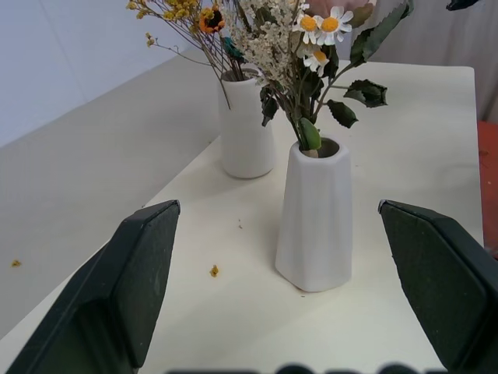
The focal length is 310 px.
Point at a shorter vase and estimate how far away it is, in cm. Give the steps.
Location: (315, 237)
Edge pixels: (282, 213), (352, 215)
Apparent span = √((352 − 282)² + (215 − 213)²) = 70 px
True span ≈ 5.7 cm
Depth = focal length × true span / apparent span = 310 × 5.7 / 70 = 25.2 cm
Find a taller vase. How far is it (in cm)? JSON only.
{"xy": [247, 143], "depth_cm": 40.4}
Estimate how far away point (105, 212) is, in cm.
42.2
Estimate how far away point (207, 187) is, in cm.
43.8
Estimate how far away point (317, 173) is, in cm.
22.2
